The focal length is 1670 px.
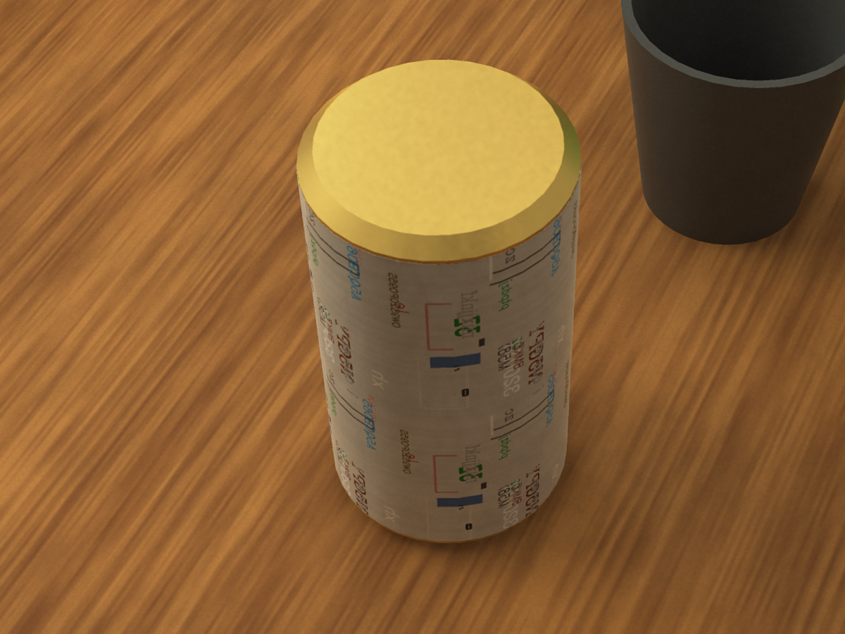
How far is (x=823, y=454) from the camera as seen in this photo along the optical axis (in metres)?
0.472

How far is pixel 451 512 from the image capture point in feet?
1.446

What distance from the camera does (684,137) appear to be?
1.601 feet

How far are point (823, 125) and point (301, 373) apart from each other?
0.170 metres

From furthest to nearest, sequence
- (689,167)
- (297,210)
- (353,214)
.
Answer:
(297,210) > (689,167) > (353,214)

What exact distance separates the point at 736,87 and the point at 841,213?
0.090 meters

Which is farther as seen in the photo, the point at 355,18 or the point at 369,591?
the point at 355,18

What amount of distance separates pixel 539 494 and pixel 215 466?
0.094 meters

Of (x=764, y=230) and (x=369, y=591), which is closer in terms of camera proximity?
(x=369, y=591)

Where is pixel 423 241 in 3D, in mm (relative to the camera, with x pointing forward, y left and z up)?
(365, 0, 17)

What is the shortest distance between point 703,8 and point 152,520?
0.231 metres

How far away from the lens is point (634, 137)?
55.8cm

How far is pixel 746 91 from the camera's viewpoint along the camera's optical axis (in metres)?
0.462

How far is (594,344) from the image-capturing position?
1.642 feet

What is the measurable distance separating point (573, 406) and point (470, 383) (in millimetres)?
93

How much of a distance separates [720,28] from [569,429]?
14.2cm

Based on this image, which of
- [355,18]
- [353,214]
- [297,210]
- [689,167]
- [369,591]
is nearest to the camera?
[353,214]

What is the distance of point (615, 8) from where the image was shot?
60.1cm

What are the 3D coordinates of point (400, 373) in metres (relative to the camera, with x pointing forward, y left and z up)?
(0.398, 0.005, -0.013)

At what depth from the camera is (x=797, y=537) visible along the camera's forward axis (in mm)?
455

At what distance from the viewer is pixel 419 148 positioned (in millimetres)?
383

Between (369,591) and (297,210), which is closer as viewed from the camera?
(369,591)

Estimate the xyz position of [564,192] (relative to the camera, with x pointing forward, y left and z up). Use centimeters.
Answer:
(37.6, -3.2, 2.8)
